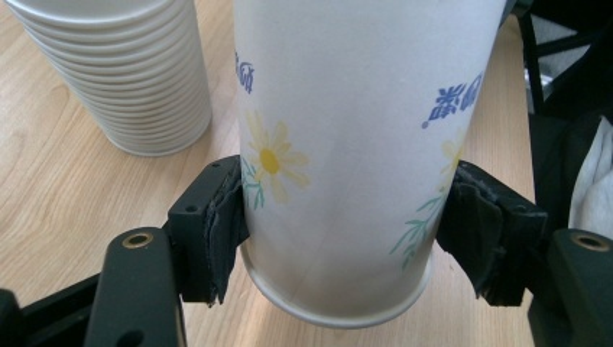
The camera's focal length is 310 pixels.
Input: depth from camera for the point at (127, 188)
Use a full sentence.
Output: From the look of it, the point at (127, 188) is 7.5 inches from the camera.
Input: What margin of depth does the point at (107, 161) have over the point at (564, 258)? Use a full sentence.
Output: Seen from the camera, the point at (107, 161) lies further off than the point at (564, 258) by about 5.4 inches.
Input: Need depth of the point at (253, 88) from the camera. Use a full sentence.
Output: Relative to the camera, the point at (253, 88) sits at a depth of 2.6 inches.
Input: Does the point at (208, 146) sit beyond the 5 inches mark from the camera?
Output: Yes.
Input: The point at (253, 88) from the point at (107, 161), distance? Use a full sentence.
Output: The point at (253, 88) and the point at (107, 161) are 6.9 inches apart.
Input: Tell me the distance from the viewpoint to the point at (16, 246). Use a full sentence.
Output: Looking through the camera, the point at (16, 246) is about 6.6 inches away.
